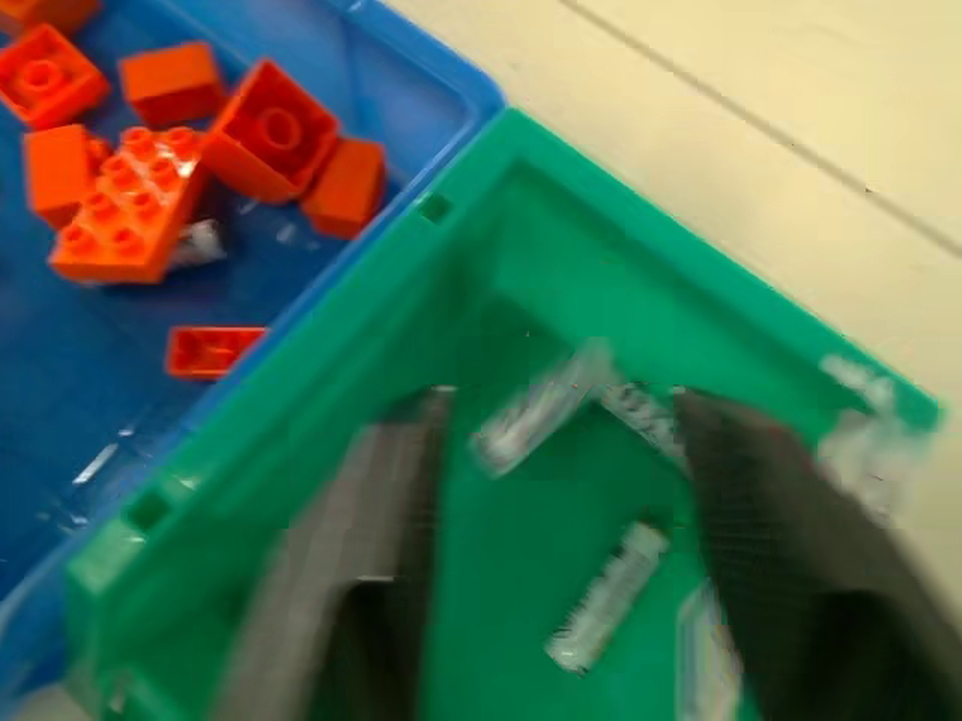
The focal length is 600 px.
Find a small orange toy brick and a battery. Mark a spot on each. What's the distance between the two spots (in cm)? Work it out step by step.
Small orange toy brick: at (172, 83), depth ≈ 21.1 cm
Battery: at (579, 642), depth ≈ 17.9 cm
Difference across the image ≈ 23.3 cm
Depth difference = 21.1 - 17.9 = 3.2 cm
Straight-line distance = √(difference across the image² + depth difference²) = √(23.3² + 3.2²) = 23.5 cm
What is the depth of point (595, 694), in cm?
17.5
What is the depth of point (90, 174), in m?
0.199
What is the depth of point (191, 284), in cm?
20.6
